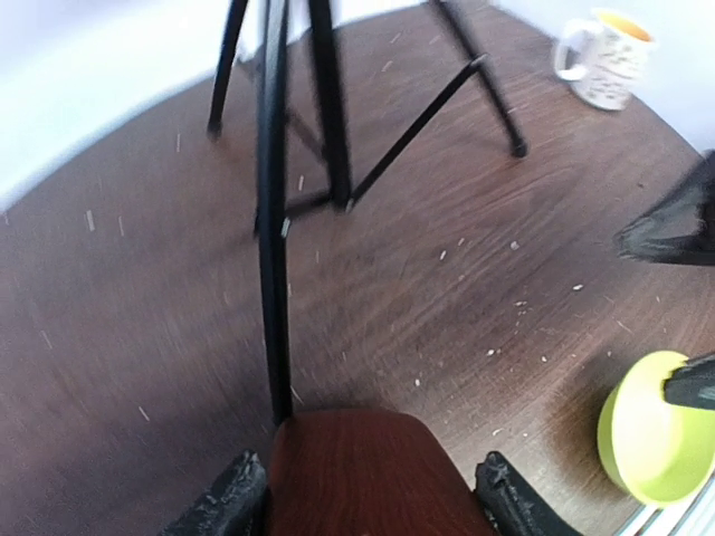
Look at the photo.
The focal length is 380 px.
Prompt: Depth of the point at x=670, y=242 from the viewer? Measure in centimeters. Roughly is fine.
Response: 16

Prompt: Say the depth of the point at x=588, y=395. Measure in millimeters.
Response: 254

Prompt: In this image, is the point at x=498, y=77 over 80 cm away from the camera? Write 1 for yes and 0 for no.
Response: 0

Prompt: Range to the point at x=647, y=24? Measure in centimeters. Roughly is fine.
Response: 39

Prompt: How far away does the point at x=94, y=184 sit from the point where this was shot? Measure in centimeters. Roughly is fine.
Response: 37

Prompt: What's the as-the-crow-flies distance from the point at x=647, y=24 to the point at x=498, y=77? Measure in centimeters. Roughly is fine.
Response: 30

